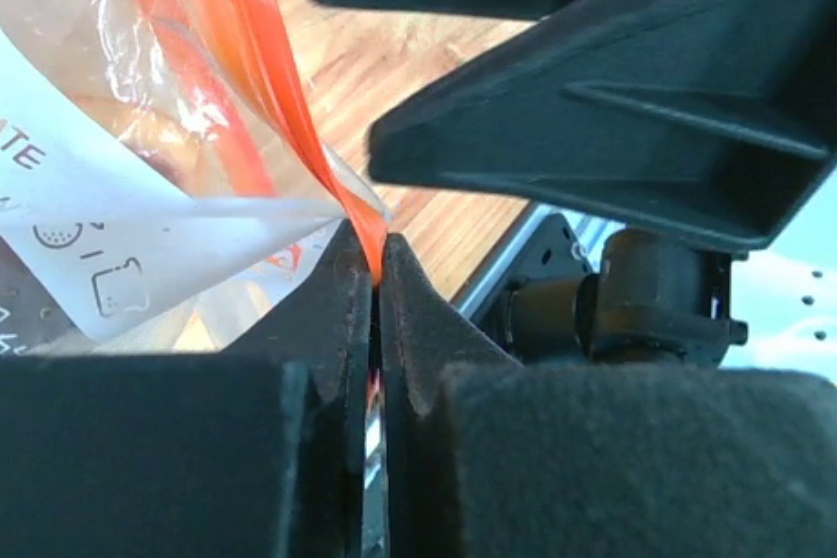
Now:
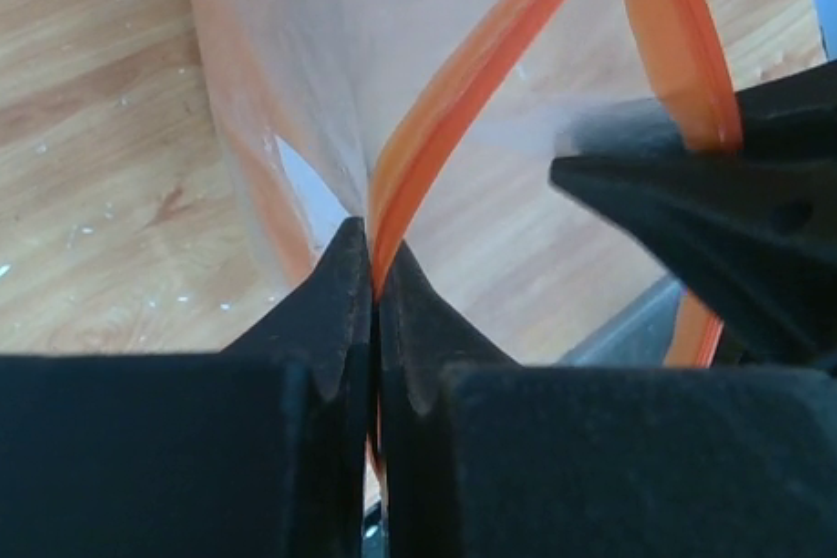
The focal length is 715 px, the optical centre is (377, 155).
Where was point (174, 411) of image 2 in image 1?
on the gripper
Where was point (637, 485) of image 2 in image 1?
on the gripper
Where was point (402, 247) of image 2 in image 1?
on the gripper
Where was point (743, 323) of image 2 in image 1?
moved
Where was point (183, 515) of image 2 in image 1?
on the gripper
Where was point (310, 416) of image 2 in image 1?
on the gripper
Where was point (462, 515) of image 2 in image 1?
on the gripper
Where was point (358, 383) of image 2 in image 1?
on the gripper
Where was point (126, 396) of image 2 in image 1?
on the gripper
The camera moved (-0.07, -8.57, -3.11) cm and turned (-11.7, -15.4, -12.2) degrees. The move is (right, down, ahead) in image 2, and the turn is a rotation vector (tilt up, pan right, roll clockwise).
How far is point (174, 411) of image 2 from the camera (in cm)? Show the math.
In image 1: it moves with the camera, so can't triangulate
Depth ≈ 3.3 cm
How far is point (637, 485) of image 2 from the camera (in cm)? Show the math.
In image 1: it moves with the camera, so can't triangulate
Depth ≈ 3.1 cm
